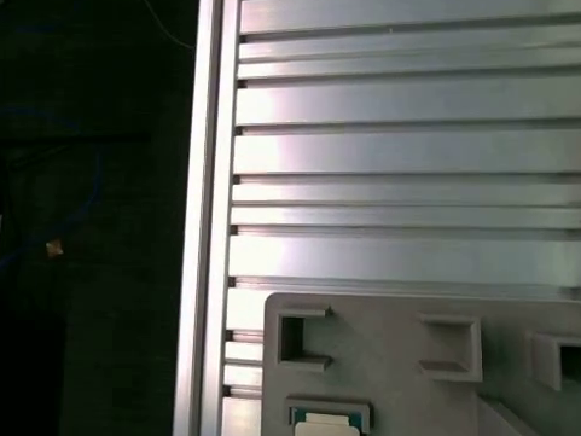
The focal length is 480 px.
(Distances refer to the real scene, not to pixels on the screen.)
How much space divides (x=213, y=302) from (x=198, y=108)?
148mm

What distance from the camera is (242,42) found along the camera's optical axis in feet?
1.20

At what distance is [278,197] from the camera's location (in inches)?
14.07

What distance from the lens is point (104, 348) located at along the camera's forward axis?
113.4 centimetres

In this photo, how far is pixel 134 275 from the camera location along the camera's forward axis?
3.730 ft

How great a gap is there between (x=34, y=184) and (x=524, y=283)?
3.831 ft

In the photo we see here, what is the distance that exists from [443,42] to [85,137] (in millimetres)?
1023

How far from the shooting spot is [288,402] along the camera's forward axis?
0.34 m

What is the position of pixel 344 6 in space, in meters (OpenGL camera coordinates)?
(0.041, 0.160, -0.357)

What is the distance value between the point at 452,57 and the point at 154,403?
40.51 inches

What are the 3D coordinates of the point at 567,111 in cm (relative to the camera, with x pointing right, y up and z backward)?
(19.8, 7.6, -34.6)

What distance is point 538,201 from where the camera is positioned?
1.134 feet

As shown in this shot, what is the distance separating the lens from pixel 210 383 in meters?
0.35

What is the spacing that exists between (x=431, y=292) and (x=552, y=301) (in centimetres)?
8.3

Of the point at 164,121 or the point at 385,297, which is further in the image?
the point at 164,121

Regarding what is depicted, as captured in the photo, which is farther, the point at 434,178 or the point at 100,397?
the point at 100,397

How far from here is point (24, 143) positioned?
3.789 ft

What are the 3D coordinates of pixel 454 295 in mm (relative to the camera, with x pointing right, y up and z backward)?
(115, -54, -342)

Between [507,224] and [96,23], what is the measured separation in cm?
120.3

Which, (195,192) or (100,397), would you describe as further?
(100,397)

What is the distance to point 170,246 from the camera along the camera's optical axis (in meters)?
1.13
